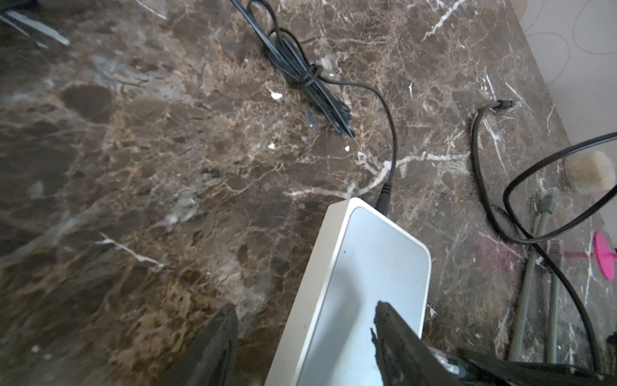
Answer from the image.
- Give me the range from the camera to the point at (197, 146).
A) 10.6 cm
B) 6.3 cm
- A) 10.6 cm
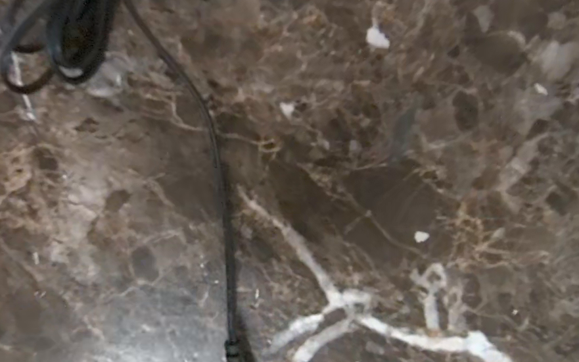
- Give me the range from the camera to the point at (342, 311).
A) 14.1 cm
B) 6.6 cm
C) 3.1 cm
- A) 14.1 cm
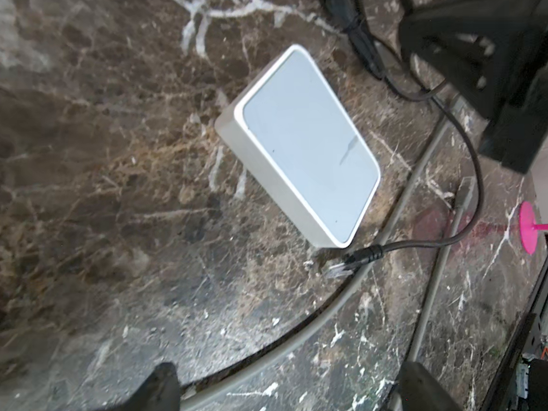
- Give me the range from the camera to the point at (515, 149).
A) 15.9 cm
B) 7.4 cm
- A) 15.9 cm
